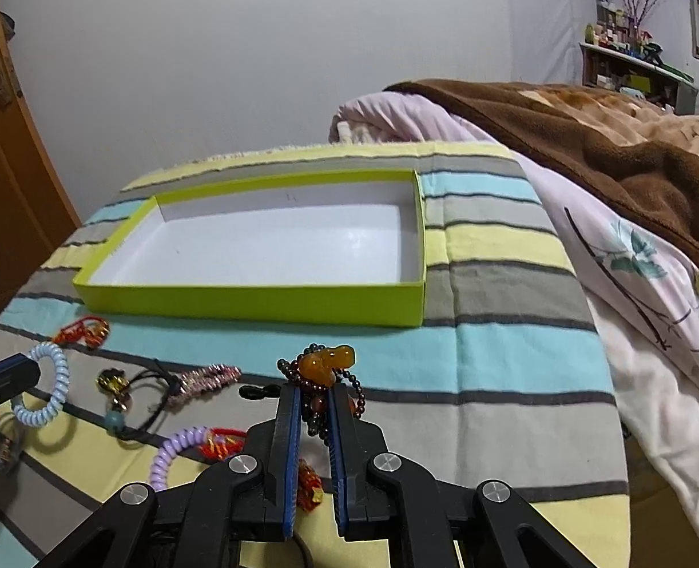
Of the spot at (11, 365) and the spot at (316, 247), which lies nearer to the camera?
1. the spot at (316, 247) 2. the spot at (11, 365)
2

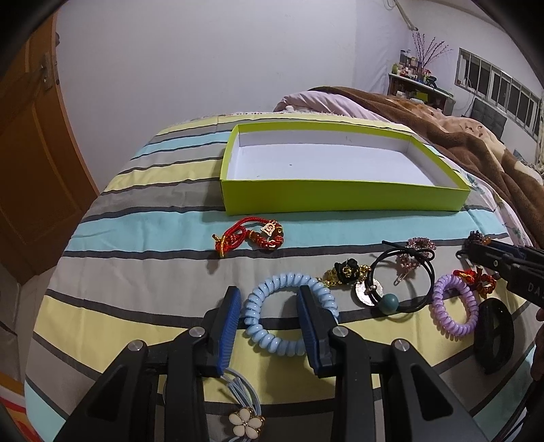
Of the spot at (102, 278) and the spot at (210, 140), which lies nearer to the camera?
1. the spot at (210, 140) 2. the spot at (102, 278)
2

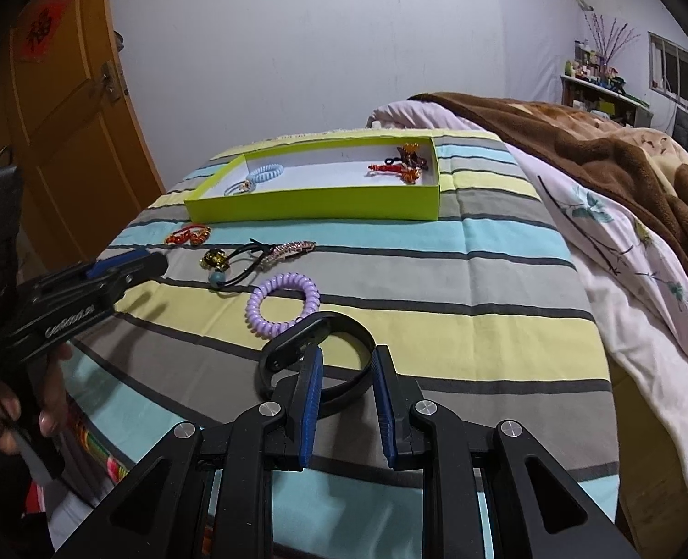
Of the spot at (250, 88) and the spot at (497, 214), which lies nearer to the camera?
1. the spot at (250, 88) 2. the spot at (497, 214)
2

